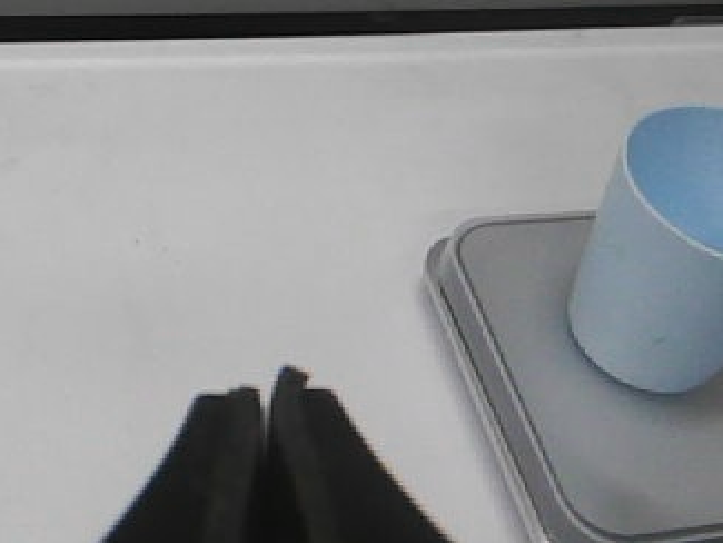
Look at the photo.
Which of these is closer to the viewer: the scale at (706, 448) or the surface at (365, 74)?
The scale at (706, 448)
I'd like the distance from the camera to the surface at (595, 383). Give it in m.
0.409m
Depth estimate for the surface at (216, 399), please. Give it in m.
0.118m
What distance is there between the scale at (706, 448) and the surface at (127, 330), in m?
0.216m
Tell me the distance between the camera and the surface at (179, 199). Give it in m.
0.478m
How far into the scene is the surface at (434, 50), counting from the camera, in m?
0.591m
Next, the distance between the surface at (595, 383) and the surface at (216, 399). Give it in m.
0.309m
